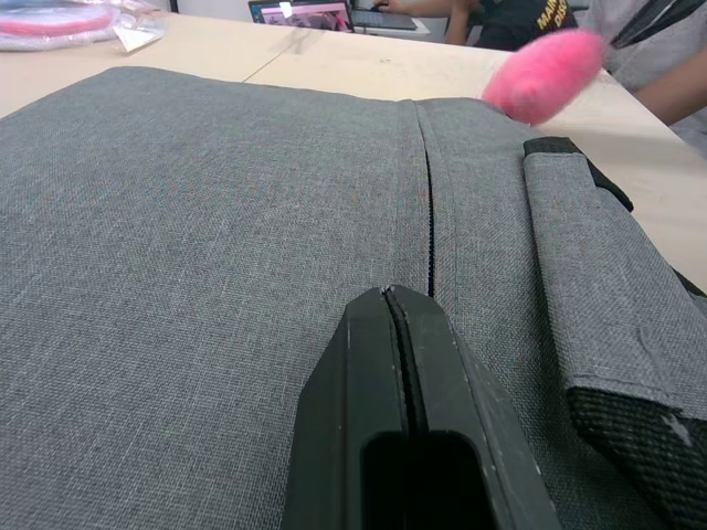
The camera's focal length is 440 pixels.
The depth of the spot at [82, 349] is 9.6cm.
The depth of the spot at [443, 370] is 6.5cm.
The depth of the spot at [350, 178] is 15.2cm.
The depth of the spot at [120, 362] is 9.4cm.
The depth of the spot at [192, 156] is 15.7cm.
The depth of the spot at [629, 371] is 7.8cm.
